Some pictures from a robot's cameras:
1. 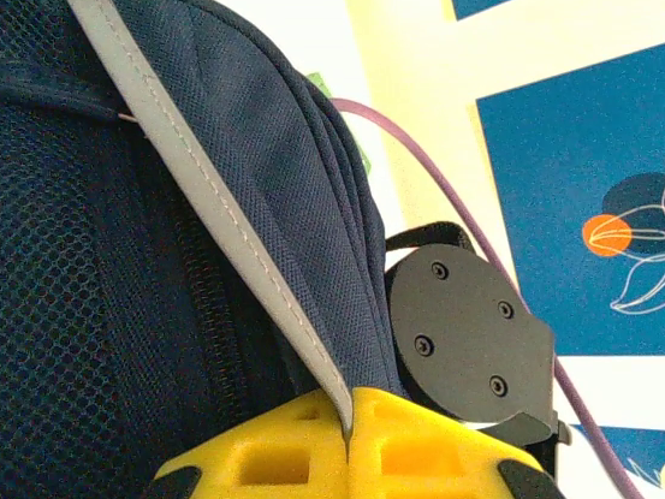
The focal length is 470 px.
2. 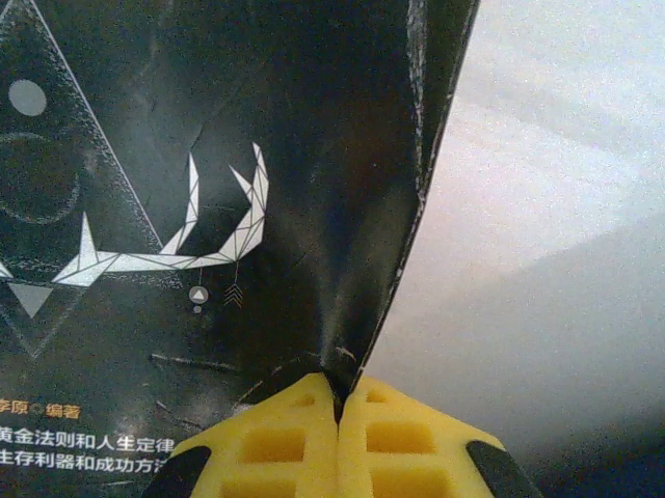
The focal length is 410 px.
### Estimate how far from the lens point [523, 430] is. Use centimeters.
12.0

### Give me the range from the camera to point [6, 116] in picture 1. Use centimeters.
10.2

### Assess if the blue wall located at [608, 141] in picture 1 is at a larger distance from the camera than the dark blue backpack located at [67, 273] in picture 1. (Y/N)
Y

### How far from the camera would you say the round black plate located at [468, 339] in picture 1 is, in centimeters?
14.1

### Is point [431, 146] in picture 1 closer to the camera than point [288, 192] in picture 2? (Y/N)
N

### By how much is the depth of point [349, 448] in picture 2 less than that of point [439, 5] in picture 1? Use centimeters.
58.5

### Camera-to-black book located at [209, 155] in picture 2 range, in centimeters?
9.1

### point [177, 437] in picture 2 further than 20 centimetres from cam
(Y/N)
N

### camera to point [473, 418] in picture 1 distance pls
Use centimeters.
12.9

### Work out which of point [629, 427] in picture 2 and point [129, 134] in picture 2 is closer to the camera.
point [129, 134] in picture 2

